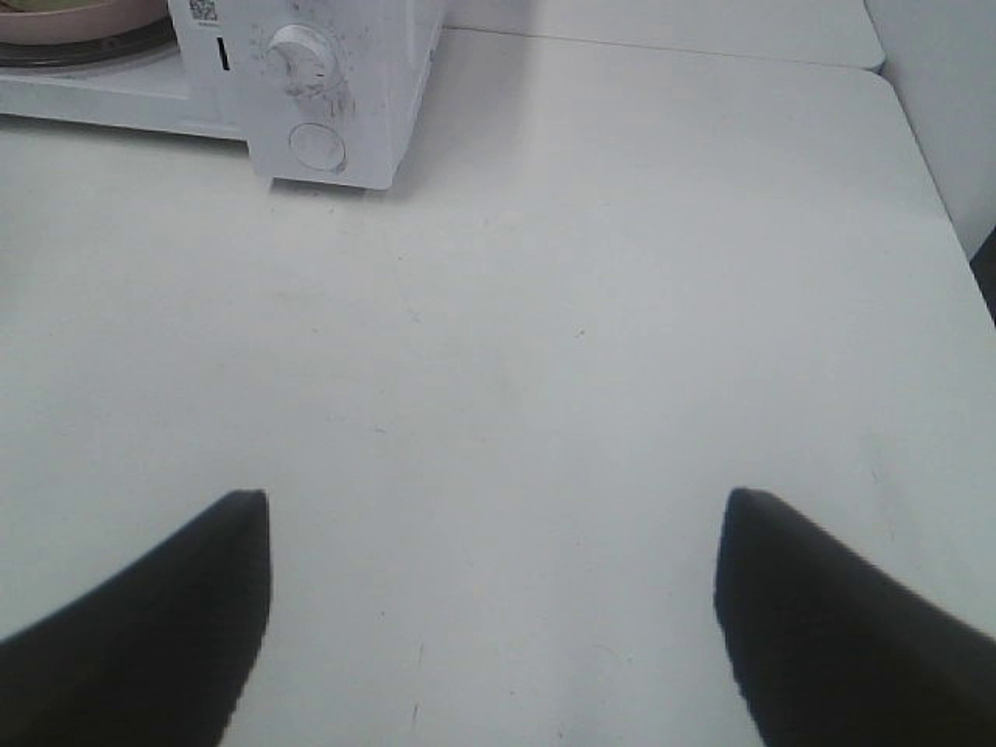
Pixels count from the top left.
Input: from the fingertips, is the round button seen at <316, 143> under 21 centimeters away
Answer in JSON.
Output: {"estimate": false}
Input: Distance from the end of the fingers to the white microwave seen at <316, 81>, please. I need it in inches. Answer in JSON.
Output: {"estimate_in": 15}
